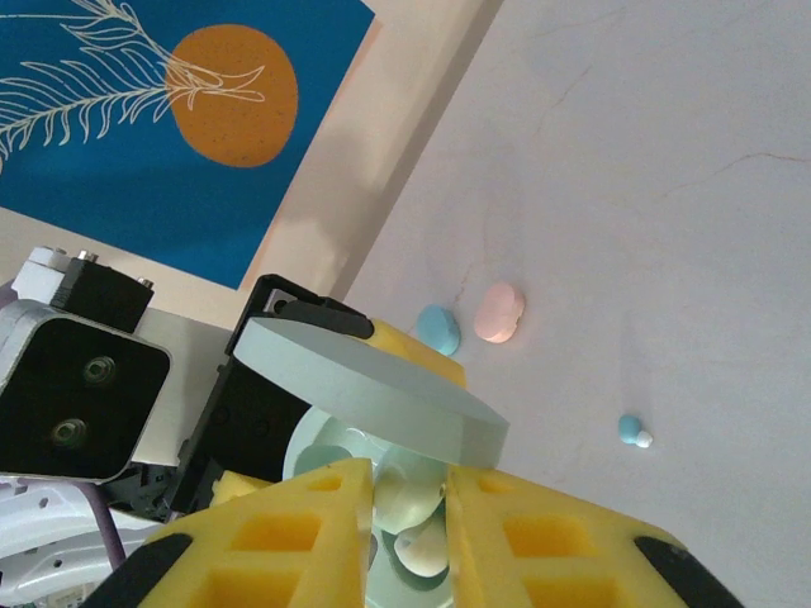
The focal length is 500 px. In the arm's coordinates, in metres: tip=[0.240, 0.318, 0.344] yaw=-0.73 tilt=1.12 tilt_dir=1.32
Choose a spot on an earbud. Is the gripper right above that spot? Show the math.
Earbud: pixel (415, 488)
Spot straight below the gripper: (412, 482)
Offset right in the image ≈ -0.001 m
Offset up in the image ≈ -0.001 m
Image right, in the arm's axes = (cos(yaw), sin(yaw)) = (cos(-0.73), sin(-0.73)) = (0.745, -0.667)
Image up, in the arm's axes = (-sin(yaw), cos(yaw)) = (0.667, 0.745)
Move = offset right × image right + offset up × image up = -0.001 × (0.745, -0.667) + (-0.001) × (0.667, 0.745) = (-0.001, 0.000) m
Goal = tip + move = (0.240, 0.318) + (-0.001, 0.000) = (0.239, 0.318) m
Distance to move = √((-0.001)² + 0.000²) = 0.001 m
Lined up (within 0.02 m)? 0.001 < 0.02, so yes
